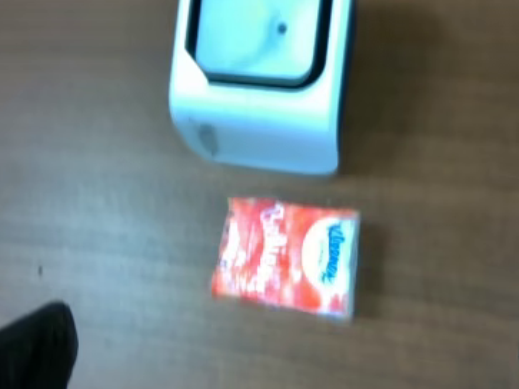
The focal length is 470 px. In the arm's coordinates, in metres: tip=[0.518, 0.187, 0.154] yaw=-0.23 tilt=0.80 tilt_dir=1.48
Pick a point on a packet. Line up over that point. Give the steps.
Packet: pixel (285, 256)
Spot straight below the gripper: (342, 329)
Gap right in the image ≈ -0.026 m
Gap up in the image ≈ 0.033 m
Image right, in the arm's axes = (cos(yaw), sin(yaw)) = (cos(-0.23), sin(-0.23)) = (0.974, -0.228)
Image up, in the arm's axes = (-sin(yaw), cos(yaw)) = (0.228, 0.974)
Move = gap right * image right + gap up * image up = -0.026 * (0.974, -0.228) + 0.033 * (0.228, 0.974) = (-0.018, 0.038) m
Target = tip + move = (0.518, 0.187) + (-0.018, 0.038) = (0.500, 0.225) m
Distance to move = sqrt((-0.018)^2 + 0.038^2) = 0.042 m
Lined up to begin with (within 0.02 m)? 0.042 >= 0.02, so no
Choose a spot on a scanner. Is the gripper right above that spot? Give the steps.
Scanner: pixel (265, 115)
Spot straight below the gripper: (342, 329)
Gap right in the image ≈ -0.032 m
Gap up in the image ≈ 0.097 m
Image right, in the arm's axes = (cos(yaw), sin(yaw)) = (cos(-0.23), sin(-0.23)) = (0.974, -0.228)
Image up, in the arm's axes = (-sin(yaw), cos(yaw)) = (0.228, 0.974)
Move = gap right * image right + gap up * image up = -0.032 * (0.974, -0.228) + 0.097 * (0.228, 0.974) = (-0.009, 0.102) m
Target = tip + move = (0.518, 0.187) + (-0.009, 0.102) = (0.509, 0.289) m
Distance to move = sqrt((-0.009)^2 + 0.102^2) = 0.102 m
Lined up (within 0.02 m)? 0.102 >= 0.02, so no
